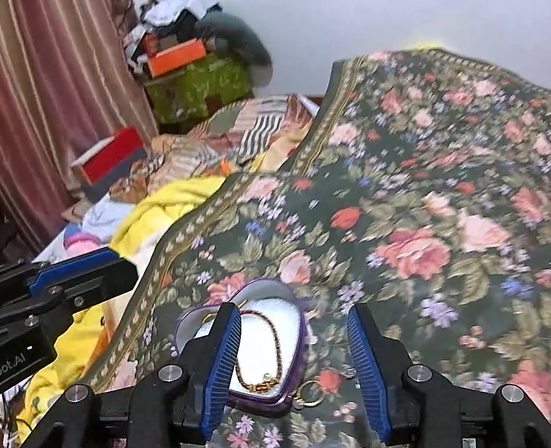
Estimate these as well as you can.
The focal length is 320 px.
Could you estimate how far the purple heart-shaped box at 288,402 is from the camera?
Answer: roughly 19.9 centimeters
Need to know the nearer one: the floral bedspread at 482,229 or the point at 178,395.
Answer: the point at 178,395
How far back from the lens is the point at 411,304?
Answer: roughly 21.9 centimeters
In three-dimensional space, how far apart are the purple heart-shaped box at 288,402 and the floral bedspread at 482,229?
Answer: roughly 22.6 centimeters
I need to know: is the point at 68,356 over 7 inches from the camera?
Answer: yes
